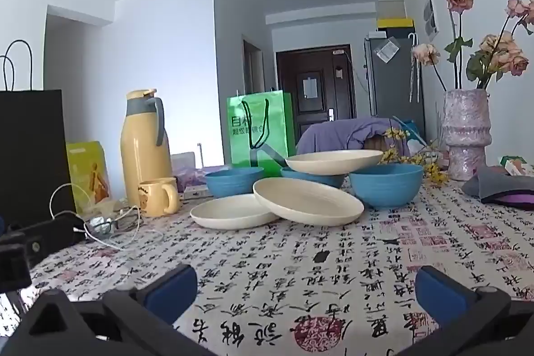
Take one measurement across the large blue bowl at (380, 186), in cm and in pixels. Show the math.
Actual size ≈ 12.6 cm
Edges: (351, 185), (420, 185)
Size in pixels = 420 − 351 = 69 px
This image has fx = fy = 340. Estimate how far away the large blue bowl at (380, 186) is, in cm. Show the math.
Distance from the camera = focal length × actual size / size in pixels = 340 × 12.6 / 69 = 62.1 cm
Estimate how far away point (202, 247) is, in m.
0.487
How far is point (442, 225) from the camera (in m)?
0.486
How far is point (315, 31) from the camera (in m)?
4.828
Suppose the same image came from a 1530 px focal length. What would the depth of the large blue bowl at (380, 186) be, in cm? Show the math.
Distance from the camera = focal length × actual size / size in pixels = 1530 × 12.6 / 69 = 279.4 cm
